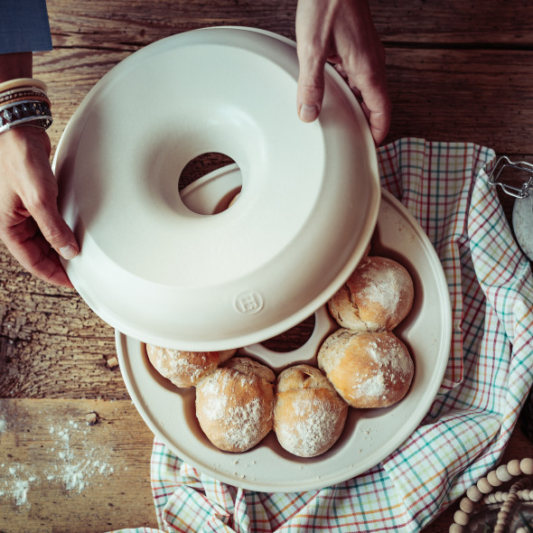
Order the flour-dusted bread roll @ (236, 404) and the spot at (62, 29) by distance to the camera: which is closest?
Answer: the flour-dusted bread roll @ (236, 404)
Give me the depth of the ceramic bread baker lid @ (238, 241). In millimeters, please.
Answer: 647 mm
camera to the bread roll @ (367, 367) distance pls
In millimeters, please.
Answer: 721 mm
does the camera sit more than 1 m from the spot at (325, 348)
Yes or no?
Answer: no
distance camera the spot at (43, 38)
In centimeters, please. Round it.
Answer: 73 cm
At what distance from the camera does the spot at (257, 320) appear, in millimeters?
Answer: 656 mm
